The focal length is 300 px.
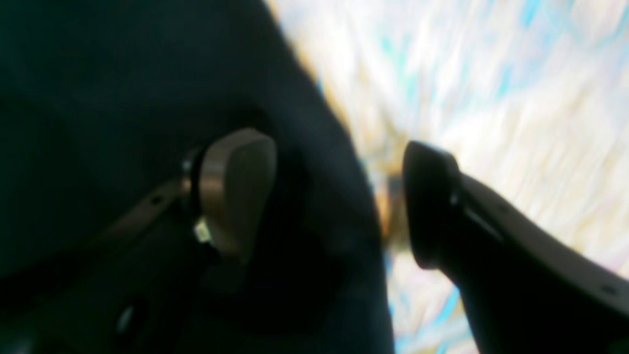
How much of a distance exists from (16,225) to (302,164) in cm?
13.1

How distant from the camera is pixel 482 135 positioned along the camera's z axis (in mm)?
144

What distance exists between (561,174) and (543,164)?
1.0 centimetres

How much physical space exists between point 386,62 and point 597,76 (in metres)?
0.104

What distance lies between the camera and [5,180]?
137mm

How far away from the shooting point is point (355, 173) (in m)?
0.147

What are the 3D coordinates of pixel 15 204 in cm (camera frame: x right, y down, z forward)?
(-13.3, 1.2, 13.8)

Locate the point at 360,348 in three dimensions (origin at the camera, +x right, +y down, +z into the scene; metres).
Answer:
(0.023, 0.086, 0.150)

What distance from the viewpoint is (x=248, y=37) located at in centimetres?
13.9

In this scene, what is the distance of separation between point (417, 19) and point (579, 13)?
0.078 m

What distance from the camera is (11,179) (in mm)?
137

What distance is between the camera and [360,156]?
147 mm

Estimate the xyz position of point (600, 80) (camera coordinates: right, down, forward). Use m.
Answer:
(0.140, -0.047, 0.140)

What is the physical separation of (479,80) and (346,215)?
9.2cm

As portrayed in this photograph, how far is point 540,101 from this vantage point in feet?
0.466

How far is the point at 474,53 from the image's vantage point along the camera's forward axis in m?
0.142

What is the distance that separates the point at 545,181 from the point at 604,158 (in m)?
0.032

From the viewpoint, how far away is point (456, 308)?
5.79 inches
